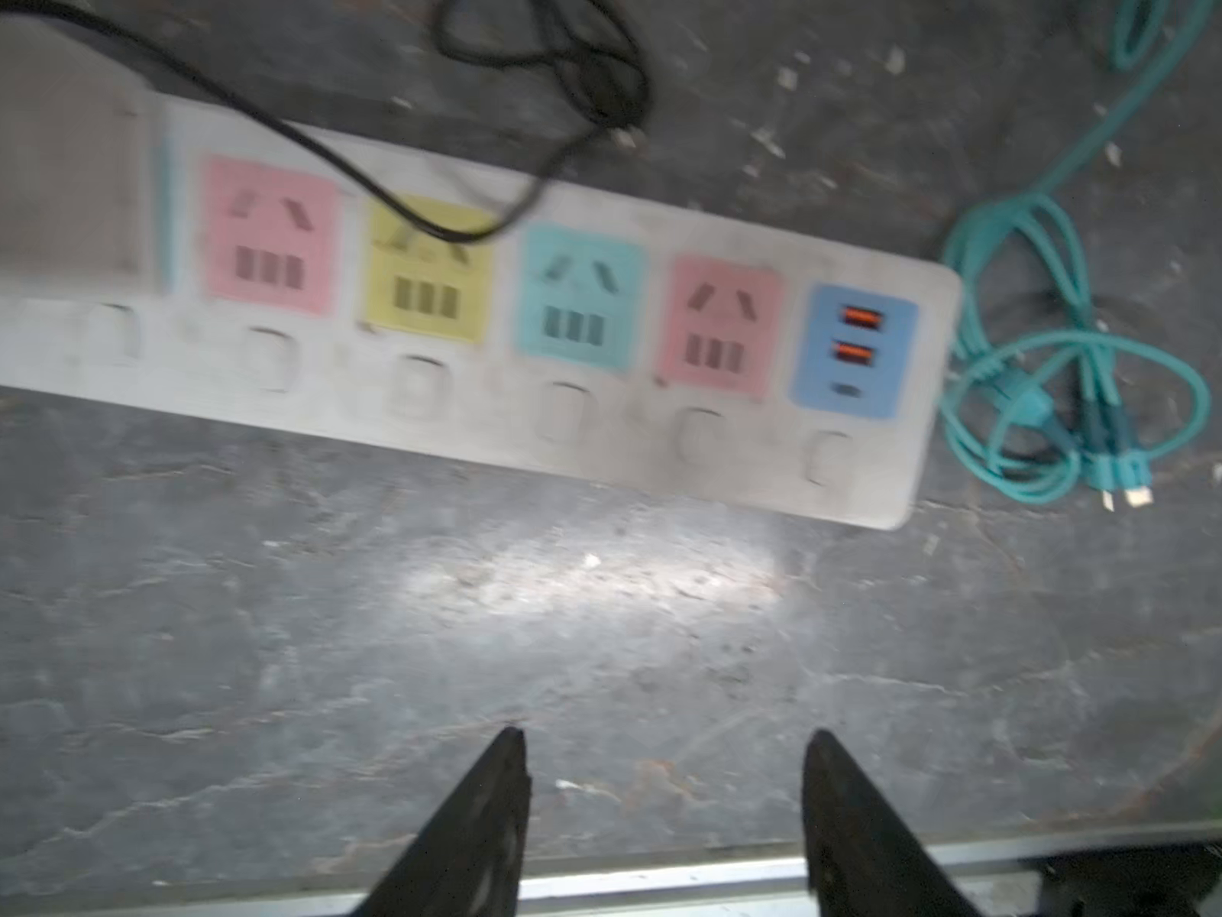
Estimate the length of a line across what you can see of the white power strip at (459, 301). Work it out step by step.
Real span ≈ 22.4 cm
Endpoints: (162, 253), (941, 381)
Span in pixels = √((941 − 162)² + (381 − 253)²) = 789 px
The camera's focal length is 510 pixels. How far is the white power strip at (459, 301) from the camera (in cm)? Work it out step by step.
Depth = focal length × real span ÷ span in pixels = 510 × 22.4 ÷ 789 = 14.5 cm
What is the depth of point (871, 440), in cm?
16.1
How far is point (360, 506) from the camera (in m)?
0.183
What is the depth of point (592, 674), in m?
0.202
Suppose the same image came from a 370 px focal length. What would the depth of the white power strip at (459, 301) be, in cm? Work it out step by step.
Depth = focal length × real span ÷ span in pixels = 370 × 22.4 ÷ 789 = 10.5 cm
